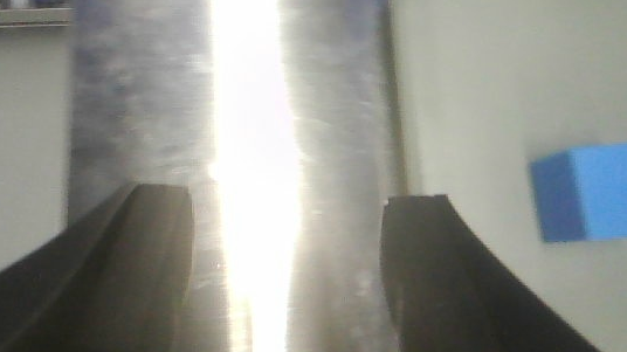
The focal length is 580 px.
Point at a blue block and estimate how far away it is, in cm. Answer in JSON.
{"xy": [601, 192], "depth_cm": 21.9}
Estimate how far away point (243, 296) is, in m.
0.24
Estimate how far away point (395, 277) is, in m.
0.10
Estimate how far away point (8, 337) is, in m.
0.06
